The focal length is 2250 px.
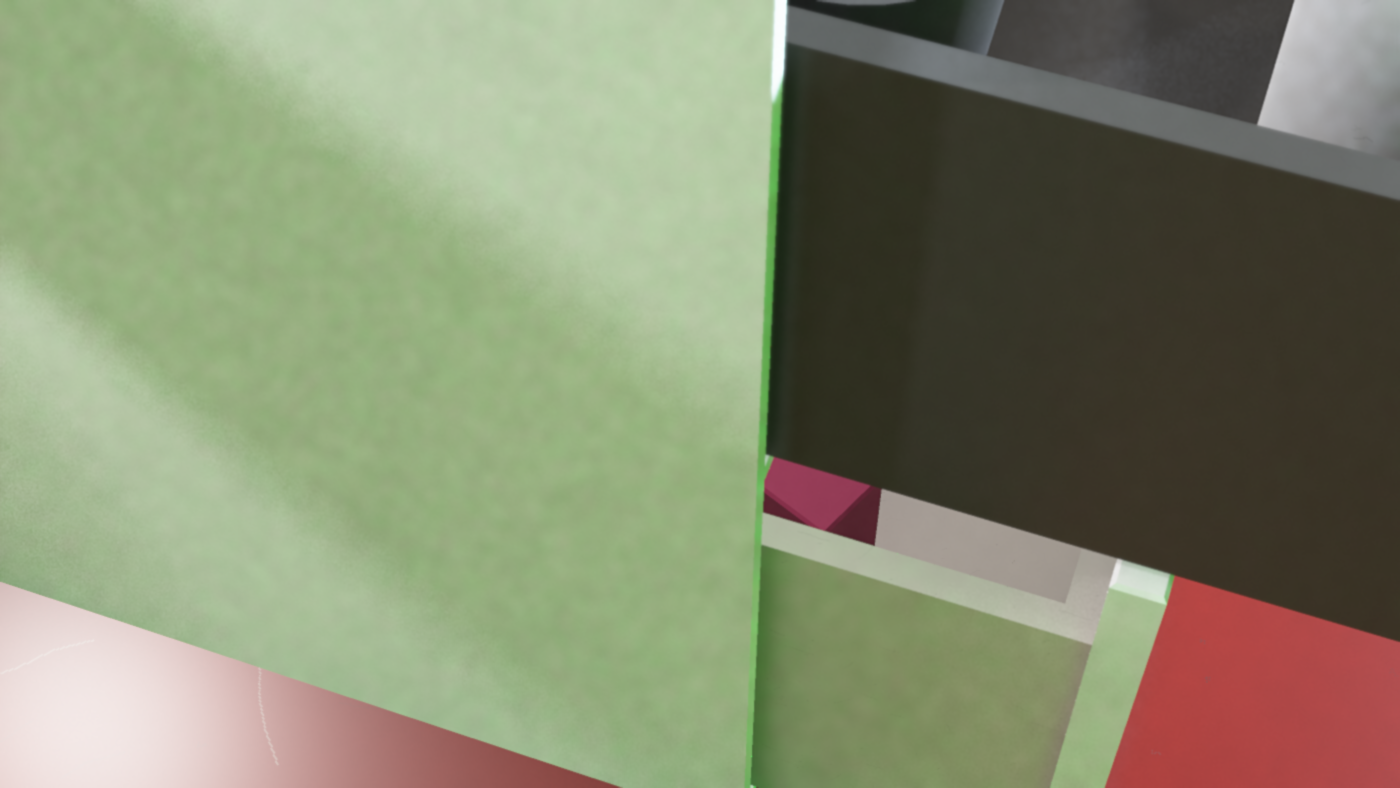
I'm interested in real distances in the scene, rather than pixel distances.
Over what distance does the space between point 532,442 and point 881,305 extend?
0.097 m

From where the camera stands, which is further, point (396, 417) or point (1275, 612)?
point (1275, 612)

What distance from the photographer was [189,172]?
0.442m

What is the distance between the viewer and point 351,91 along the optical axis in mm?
403

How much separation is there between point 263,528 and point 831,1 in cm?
21.9

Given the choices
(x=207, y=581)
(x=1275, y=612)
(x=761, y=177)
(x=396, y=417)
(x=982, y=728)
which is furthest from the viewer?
(x=1275, y=612)

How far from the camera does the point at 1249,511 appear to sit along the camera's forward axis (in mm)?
426

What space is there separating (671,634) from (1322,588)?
155 millimetres

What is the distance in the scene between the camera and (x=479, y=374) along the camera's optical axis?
1.521 ft

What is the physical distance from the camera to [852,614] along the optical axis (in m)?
0.508

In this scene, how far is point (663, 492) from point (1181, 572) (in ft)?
0.355

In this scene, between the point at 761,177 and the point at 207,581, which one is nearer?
the point at 761,177

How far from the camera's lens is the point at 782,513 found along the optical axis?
0.602 meters

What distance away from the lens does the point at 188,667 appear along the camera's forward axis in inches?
24.54

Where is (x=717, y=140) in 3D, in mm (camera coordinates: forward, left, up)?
(379, -3, 43)

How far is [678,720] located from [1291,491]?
19.3cm

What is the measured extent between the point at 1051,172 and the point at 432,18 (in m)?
0.107

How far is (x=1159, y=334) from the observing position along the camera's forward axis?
395 mm

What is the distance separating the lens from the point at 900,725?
542 mm

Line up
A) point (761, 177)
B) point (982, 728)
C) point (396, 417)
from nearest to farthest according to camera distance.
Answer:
point (761, 177)
point (396, 417)
point (982, 728)

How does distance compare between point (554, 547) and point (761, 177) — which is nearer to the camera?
point (761, 177)

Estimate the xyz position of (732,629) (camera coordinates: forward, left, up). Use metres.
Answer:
(0.512, -0.007, -0.054)

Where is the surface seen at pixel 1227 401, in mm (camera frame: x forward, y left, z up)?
(403, -95, -1)
